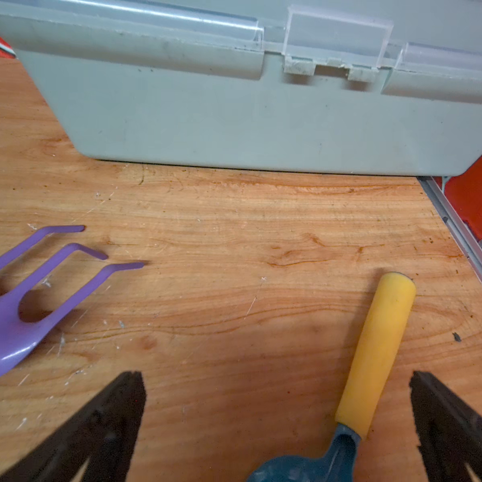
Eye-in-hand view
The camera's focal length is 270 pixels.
Operator: Tell me how far into the scene the yellow handle at column 390, row 307 sits, measured from the camera.
(A) 10.0 centimetres
(B) 18.1 centimetres
Robot: (B)
Operator: What does the yellow handle at column 390, row 307 measure across?
Robot: 2.3 centimetres
Operator: How long is the yellow handle at column 390, row 307, measured along its longest visible side?
(A) 18.0 centimetres
(B) 5.3 centimetres
(C) 2.9 centimetres
(D) 9.8 centimetres
Robot: (D)
